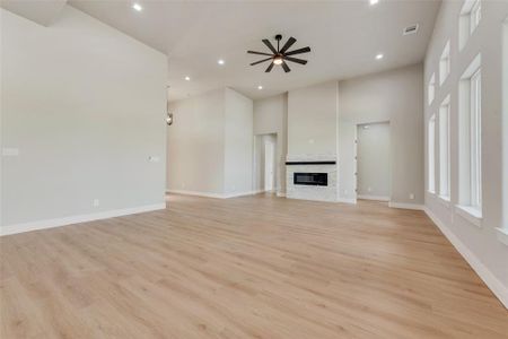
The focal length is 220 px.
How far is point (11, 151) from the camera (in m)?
3.213
